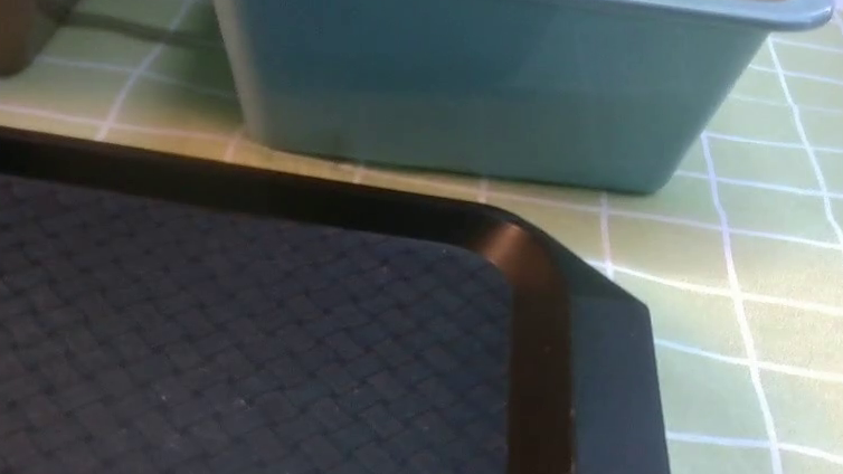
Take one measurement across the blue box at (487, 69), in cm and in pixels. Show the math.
True size ≈ 17.9 cm
Opposite edges: (233, 69), (745, 69)
Size in the image = 745 − 233 = 512 px
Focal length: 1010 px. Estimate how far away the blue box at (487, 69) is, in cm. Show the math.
Depth = focal length × true size / size in the image = 1010 × 17.9 / 512 = 35.3 cm
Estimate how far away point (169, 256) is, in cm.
32.4
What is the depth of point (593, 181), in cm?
39.5
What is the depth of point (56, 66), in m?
0.401
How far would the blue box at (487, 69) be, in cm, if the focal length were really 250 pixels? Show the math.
Depth = focal length × true size / size in the image = 250 × 17.9 / 512 = 8.7 cm
